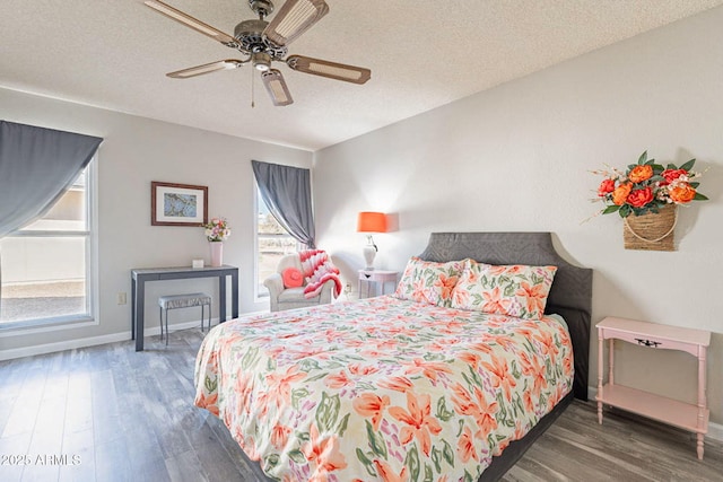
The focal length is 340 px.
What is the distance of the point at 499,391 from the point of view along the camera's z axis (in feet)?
5.40

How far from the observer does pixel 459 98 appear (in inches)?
133

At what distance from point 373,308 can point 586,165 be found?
1.99 meters

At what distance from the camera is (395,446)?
45.8 inches

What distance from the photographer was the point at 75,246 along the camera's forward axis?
3.63 metres

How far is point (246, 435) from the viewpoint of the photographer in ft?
5.21

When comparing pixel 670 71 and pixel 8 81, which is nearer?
pixel 670 71

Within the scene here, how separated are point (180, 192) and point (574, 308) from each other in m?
4.37

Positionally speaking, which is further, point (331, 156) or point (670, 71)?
point (331, 156)

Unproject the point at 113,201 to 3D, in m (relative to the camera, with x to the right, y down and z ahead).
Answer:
(-2.78, -0.44, 3.77)

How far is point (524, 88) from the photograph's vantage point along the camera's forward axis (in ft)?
9.55

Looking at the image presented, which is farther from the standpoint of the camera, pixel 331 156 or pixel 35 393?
pixel 331 156

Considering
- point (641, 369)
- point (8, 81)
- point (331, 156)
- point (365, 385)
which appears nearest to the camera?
point (365, 385)

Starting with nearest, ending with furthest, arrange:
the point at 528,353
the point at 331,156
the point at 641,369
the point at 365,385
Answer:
the point at 365,385
the point at 528,353
the point at 641,369
the point at 331,156

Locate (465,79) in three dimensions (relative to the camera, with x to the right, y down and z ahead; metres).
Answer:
(0.92, -1.42, 2.95)

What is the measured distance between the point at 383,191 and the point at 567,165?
2.07 metres

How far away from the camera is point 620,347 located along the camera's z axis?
2.42m

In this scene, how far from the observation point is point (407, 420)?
4.01 feet

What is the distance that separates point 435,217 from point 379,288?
3.93 ft

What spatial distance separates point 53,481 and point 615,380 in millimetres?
3442

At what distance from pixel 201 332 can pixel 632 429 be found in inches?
165

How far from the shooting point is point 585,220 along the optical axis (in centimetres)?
258

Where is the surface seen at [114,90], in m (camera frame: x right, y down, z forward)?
(-2.34, -1.42, 3.19)
